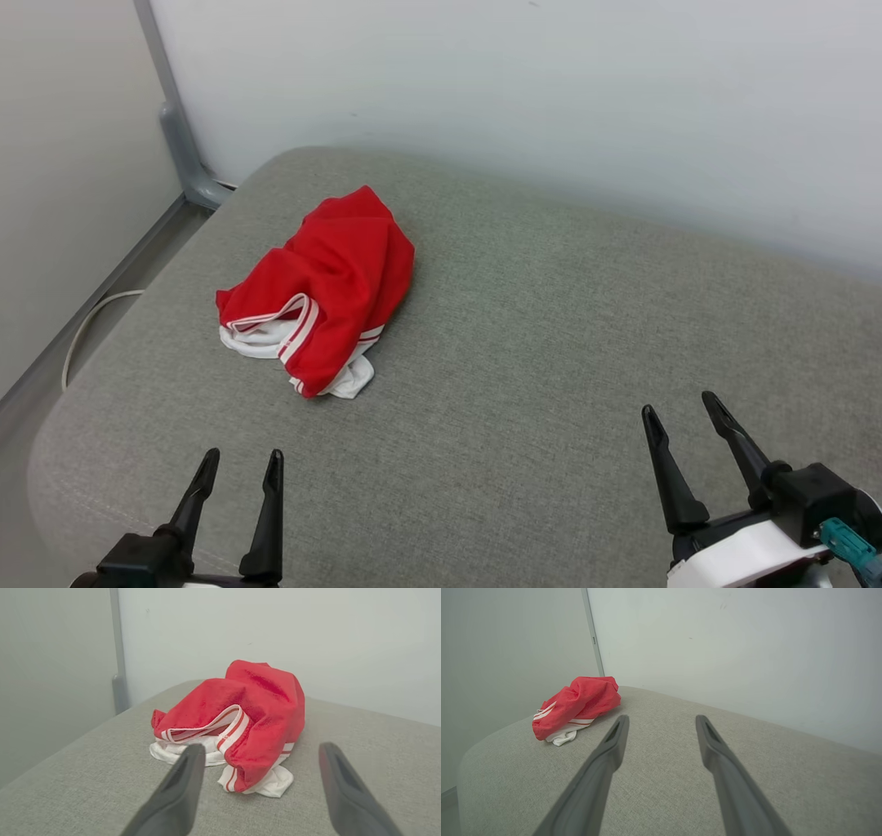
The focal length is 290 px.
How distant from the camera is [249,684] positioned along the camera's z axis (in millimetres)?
339

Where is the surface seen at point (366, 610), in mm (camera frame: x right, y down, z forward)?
(320, -227, 607)

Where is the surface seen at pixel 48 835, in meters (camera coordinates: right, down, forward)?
(-0.146, 0.106, 0.263)

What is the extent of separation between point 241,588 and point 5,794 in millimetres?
608

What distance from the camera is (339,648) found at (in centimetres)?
65.8

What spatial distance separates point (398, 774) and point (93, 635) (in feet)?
2.572

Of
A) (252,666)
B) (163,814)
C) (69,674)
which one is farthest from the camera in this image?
(69,674)

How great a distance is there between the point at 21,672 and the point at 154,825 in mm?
725

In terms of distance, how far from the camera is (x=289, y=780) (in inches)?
11.66

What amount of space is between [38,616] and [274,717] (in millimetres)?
617

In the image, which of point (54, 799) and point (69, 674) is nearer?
point (54, 799)

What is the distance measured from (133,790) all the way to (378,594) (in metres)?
0.610

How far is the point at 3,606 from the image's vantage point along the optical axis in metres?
0.609

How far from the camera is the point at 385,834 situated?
0.059 metres

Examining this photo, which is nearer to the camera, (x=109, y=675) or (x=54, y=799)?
(x=54, y=799)

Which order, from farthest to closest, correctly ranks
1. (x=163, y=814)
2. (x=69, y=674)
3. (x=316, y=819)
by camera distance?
(x=69, y=674) → (x=316, y=819) → (x=163, y=814)

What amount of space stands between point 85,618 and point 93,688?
184mm

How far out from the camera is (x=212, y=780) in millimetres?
307

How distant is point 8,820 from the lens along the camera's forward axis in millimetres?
288

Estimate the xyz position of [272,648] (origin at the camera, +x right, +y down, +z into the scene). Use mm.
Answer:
(131, -160, 730)

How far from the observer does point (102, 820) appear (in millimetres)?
269

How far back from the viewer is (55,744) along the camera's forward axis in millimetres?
794

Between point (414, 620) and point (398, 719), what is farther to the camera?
point (414, 620)
